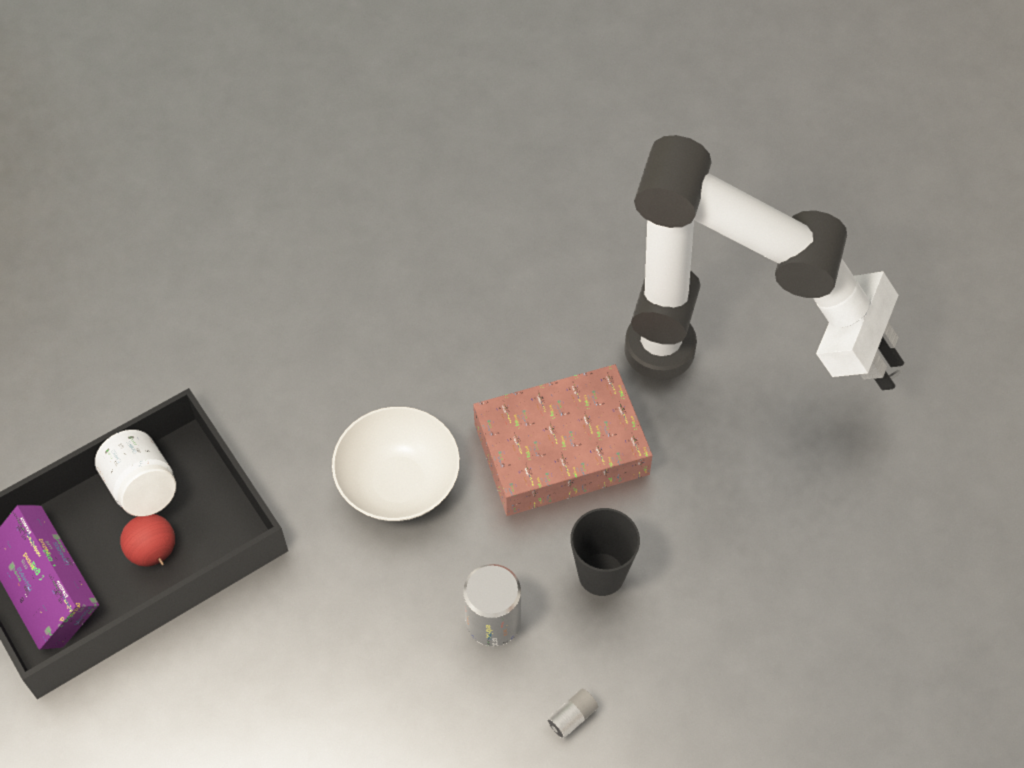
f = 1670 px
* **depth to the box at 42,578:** 7 feet
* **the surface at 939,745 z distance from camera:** 7 feet
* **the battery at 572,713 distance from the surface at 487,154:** 3 feet
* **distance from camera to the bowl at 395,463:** 8 feet
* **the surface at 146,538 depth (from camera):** 7 feet
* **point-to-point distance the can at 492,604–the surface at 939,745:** 2 feet
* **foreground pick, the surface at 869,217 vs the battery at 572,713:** the battery at 572,713
